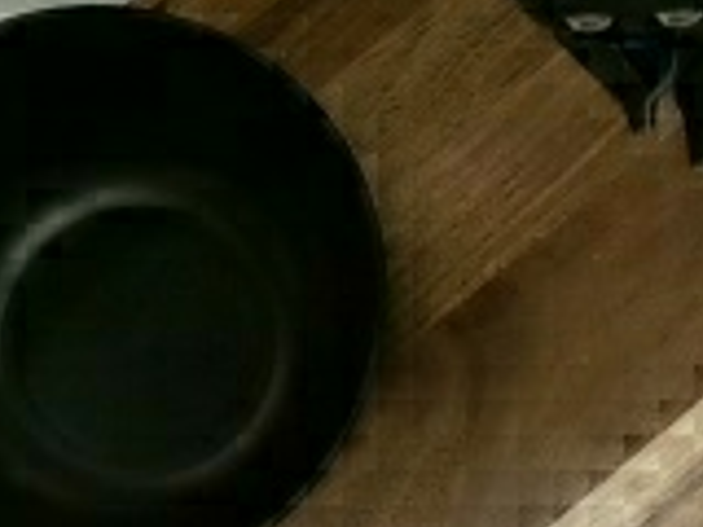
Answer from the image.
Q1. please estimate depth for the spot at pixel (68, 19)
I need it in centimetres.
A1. Approx. 39.7 centimetres

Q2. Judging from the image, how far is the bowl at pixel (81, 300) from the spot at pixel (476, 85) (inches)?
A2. Approx. 5.8 inches

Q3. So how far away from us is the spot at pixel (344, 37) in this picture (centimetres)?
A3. Approx. 46.3 centimetres

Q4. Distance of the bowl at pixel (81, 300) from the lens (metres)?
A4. Approx. 0.447 metres

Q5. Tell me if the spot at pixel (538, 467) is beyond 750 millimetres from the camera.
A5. No

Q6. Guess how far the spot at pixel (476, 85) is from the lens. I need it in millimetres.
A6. Approx. 454 millimetres

